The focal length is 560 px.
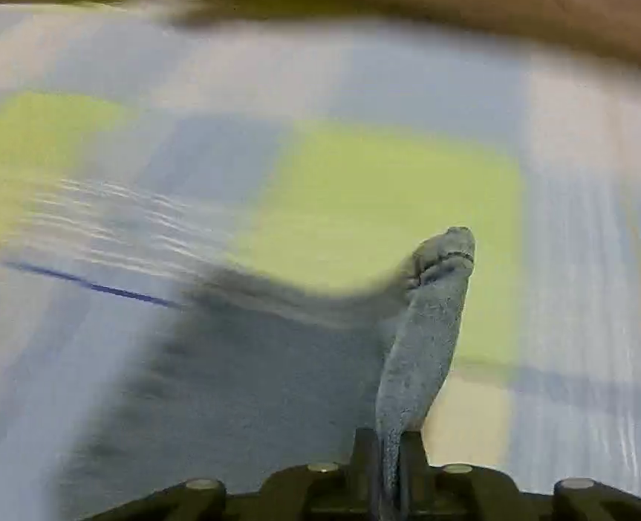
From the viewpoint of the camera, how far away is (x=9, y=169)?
0.36m

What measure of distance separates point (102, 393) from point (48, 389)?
0.03 meters

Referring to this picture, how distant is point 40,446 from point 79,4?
1.985 feet

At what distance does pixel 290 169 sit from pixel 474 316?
15.3cm

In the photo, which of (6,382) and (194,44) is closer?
(6,382)

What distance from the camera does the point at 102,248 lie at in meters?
0.30

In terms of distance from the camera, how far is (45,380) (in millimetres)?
238

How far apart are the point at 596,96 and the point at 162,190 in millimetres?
354

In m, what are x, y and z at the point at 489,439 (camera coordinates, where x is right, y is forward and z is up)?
(0.070, 0.215, -0.074)

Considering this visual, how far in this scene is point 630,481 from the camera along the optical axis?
19.5cm

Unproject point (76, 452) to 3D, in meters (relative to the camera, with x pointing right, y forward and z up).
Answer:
(-0.107, 0.212, -0.079)

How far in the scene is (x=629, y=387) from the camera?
229 mm

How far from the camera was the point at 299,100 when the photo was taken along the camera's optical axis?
41.0cm

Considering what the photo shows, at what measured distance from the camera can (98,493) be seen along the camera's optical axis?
0.20 meters

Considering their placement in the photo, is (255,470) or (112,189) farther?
(112,189)

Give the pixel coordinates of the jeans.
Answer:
[426, 346]

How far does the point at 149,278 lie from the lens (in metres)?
0.28
